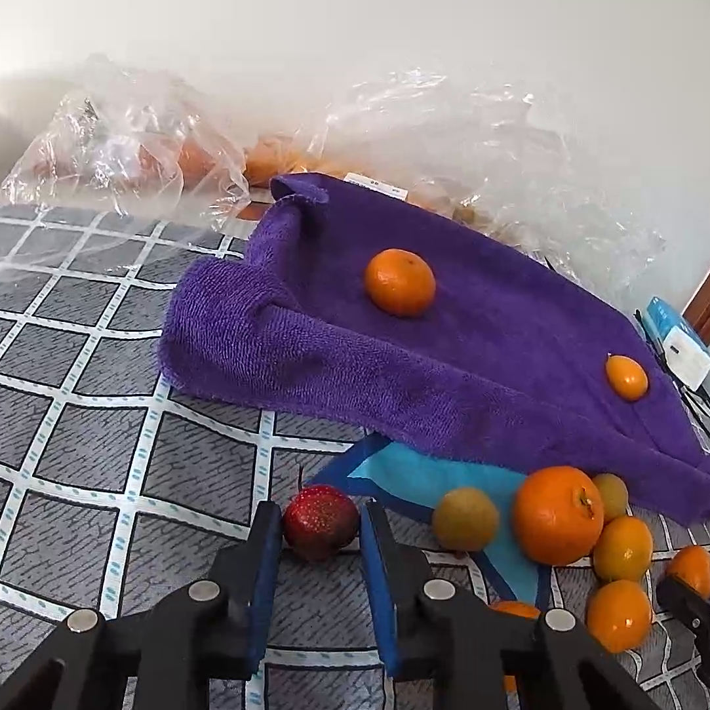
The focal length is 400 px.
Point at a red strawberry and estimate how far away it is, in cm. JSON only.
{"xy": [320, 519], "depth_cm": 11.4}
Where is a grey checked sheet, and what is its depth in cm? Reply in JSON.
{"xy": [3, 466], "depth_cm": 10.7}
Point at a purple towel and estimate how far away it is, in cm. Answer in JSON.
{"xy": [258, 324], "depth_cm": 13.5}
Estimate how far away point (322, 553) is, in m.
0.115
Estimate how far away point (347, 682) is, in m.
0.098
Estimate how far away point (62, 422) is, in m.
0.126
